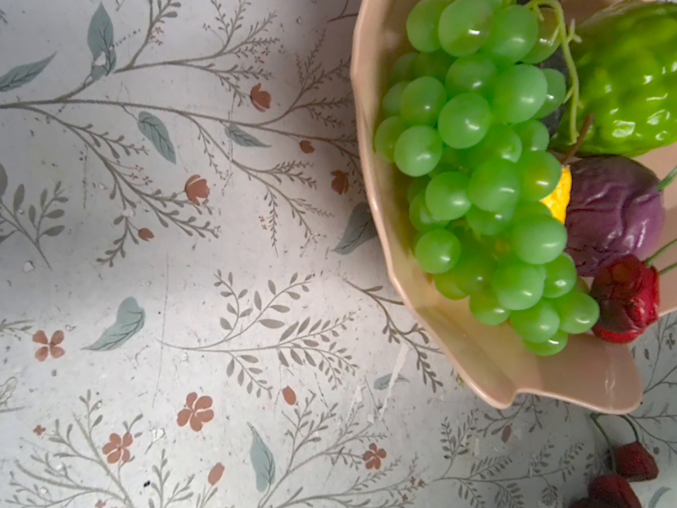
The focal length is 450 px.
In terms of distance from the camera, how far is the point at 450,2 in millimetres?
196

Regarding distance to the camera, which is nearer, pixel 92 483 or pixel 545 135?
pixel 92 483

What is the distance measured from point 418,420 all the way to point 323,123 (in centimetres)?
16.0

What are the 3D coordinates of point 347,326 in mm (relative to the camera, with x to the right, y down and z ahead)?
(3, 36, 238)

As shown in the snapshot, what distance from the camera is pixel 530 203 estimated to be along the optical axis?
202 millimetres

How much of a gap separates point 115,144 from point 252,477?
0.503 feet

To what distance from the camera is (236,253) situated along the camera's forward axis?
8.07 inches

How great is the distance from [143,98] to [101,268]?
7.1 cm

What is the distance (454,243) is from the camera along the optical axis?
20.8cm

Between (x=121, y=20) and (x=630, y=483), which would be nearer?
(x=121, y=20)

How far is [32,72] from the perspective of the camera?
16.1cm

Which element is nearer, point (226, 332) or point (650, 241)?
point (226, 332)

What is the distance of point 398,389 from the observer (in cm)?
25.4

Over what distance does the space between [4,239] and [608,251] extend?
0.28m

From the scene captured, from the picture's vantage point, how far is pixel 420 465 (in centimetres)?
26.0

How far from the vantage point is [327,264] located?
9.20 inches

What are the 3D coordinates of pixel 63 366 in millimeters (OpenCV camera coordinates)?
(-109, 41, 157)
